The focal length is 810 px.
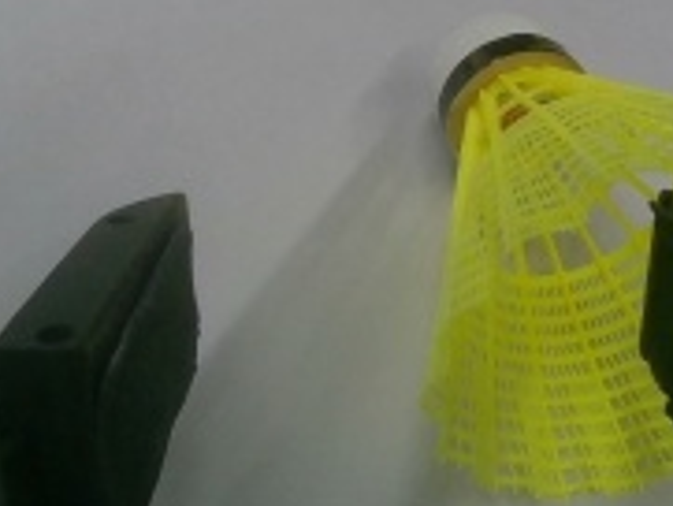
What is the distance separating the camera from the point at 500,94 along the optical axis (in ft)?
0.41

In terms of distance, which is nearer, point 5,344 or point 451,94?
point 5,344

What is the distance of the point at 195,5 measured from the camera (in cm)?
16.9

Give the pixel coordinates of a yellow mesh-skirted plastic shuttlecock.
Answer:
(633, 258)

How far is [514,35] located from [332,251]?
0.164 feet

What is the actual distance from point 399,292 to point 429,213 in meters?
0.02

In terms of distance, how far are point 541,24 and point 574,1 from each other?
0.047 ft

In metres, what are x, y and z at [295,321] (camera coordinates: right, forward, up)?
(-0.007, 0.133, -0.011)

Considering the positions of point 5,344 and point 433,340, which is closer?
point 5,344

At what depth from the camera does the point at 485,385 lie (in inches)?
5.00

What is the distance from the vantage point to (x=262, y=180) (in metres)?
0.15

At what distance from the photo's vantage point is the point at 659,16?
195 mm

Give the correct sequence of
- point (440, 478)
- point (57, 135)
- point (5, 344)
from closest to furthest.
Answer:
1. point (5, 344)
2. point (440, 478)
3. point (57, 135)

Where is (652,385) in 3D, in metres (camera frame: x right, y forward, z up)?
(0.050, 0.127, -0.021)

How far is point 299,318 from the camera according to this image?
0.13 metres

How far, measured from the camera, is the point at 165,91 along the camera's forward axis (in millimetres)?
155

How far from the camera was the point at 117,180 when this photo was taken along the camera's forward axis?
0.14 m

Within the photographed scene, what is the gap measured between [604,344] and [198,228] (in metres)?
0.07
